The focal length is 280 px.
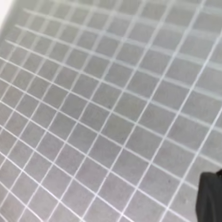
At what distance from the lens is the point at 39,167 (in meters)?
0.43

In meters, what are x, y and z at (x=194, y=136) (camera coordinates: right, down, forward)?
(0.106, 0.032, 0.362)

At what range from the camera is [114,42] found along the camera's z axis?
460 millimetres

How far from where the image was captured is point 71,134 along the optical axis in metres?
0.43

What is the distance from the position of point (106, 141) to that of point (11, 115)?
0.621 ft

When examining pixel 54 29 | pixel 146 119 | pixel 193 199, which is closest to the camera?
pixel 193 199

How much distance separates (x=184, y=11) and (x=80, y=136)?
0.795 feet

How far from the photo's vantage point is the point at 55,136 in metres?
0.44

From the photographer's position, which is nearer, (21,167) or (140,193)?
(140,193)

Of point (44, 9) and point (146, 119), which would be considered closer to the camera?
point (146, 119)

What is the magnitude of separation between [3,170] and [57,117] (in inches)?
4.93

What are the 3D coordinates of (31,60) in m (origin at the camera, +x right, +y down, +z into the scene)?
(-0.146, -0.092, 0.519)

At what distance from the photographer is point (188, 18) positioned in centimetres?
42.1

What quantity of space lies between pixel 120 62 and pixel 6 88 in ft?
0.74

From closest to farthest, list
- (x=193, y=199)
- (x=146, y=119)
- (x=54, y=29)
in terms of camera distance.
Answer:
(x=193, y=199), (x=146, y=119), (x=54, y=29)

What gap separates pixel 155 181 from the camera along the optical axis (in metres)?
0.36

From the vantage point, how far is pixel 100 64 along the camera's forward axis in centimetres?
45.7

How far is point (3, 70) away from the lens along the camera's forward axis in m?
0.54

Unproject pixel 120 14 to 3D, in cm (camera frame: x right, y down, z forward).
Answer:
(1.6, -16.0, 47.4)

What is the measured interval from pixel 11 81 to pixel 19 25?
0.405ft

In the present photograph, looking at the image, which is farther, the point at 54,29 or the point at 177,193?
the point at 54,29

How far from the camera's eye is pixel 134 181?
0.37 m

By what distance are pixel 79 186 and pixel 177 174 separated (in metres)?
0.14
